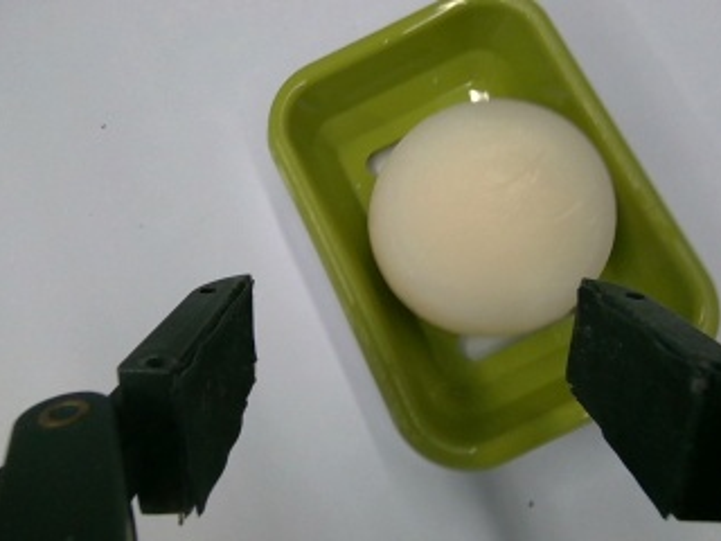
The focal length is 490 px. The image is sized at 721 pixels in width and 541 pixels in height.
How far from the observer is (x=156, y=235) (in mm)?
184

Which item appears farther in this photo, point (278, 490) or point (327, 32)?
point (327, 32)

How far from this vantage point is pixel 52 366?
18.1cm

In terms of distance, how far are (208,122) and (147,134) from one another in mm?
25

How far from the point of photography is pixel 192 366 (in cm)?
6.9

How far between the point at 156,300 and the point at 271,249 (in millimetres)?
47

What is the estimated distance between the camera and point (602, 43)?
0.570 ft

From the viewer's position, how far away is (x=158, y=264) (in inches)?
7.15

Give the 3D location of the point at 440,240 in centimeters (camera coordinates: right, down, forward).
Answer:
(2.0, -0.8, 12.5)

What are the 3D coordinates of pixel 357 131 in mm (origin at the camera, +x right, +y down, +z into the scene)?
(-1, -47, 168)

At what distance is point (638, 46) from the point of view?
172 mm

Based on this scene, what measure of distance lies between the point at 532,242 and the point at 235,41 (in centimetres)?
14.3

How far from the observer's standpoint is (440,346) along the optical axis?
156mm

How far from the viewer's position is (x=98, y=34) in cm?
20.1

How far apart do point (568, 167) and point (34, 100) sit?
20.6 centimetres

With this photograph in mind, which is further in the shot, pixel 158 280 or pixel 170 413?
pixel 158 280

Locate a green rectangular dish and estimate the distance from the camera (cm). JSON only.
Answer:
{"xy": [339, 102], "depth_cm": 15.9}

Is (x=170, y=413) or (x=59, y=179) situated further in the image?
(x=59, y=179)
